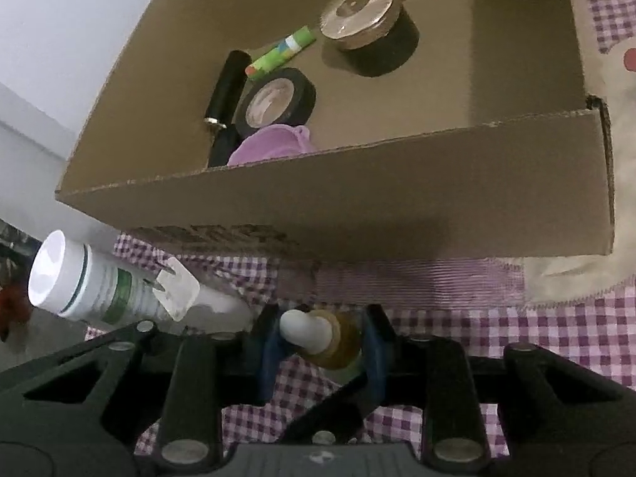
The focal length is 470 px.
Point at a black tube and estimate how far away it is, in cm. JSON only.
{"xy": [226, 88], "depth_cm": 37.3}
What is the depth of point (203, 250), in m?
0.291
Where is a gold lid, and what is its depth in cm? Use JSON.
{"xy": [367, 25], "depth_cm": 26.7}
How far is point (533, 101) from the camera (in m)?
0.228
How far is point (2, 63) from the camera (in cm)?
69.5
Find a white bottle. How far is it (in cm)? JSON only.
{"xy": [89, 282], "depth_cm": 23.4}
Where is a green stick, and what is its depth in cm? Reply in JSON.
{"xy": [280, 52], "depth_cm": 36.2}
